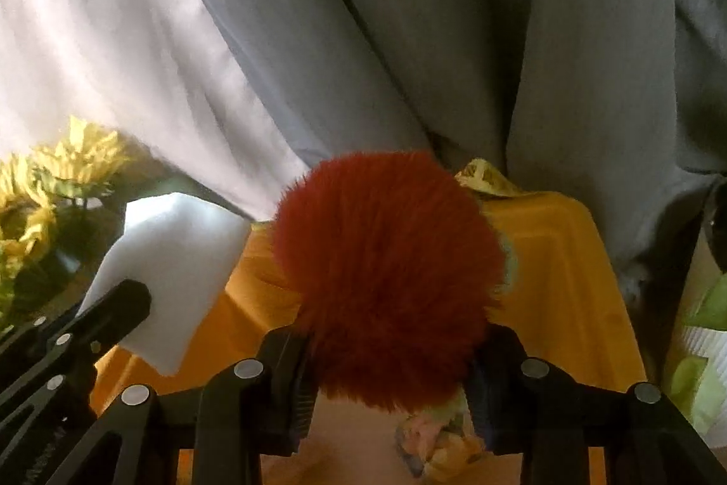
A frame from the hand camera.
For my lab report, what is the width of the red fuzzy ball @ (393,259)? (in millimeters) 51 mm
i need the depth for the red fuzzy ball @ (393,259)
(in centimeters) 8.4 cm
